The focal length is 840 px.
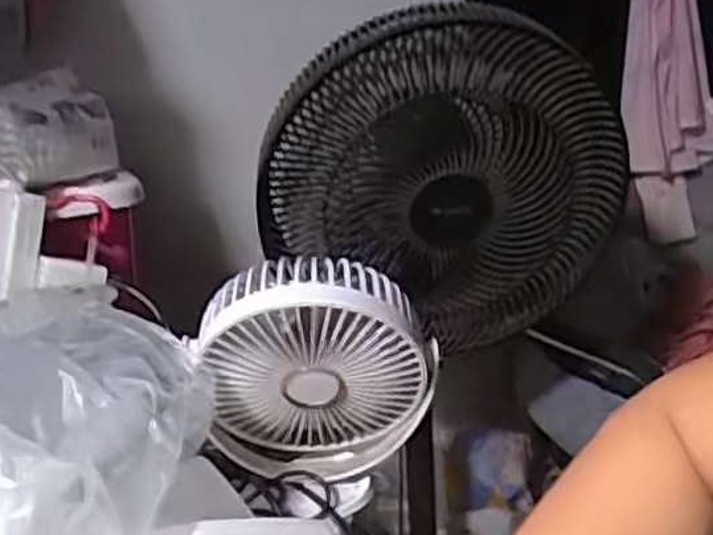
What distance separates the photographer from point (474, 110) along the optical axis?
40.84 inches

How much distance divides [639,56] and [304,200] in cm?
73.4

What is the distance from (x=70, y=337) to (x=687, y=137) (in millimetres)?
1343

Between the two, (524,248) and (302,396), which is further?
(524,248)

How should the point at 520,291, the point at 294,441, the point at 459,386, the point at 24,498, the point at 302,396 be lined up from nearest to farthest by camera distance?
1. the point at 24,498
2. the point at 302,396
3. the point at 294,441
4. the point at 520,291
5. the point at 459,386

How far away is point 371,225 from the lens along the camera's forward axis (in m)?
1.008

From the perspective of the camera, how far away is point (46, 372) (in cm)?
44.8

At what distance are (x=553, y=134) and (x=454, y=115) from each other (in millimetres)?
150

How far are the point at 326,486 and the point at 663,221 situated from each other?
4.098ft

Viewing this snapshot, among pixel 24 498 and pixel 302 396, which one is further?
pixel 302 396

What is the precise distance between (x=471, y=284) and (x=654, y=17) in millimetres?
721

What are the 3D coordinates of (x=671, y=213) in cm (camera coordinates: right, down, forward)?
(62.1, -10.6, 161.9)

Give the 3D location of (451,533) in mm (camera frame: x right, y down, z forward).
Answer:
(166, 462, 1452)

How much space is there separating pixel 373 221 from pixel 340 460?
439 mm

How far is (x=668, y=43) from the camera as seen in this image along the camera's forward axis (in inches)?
57.39

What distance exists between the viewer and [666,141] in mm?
1559

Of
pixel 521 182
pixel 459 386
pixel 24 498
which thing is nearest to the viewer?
pixel 24 498

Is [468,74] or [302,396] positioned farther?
[468,74]

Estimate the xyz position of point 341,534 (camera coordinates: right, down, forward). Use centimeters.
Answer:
(-0.9, 17.1, 53.9)

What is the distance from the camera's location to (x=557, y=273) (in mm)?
1008

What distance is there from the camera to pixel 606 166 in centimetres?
94.4

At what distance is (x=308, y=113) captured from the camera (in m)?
0.954

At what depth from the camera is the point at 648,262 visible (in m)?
1.610
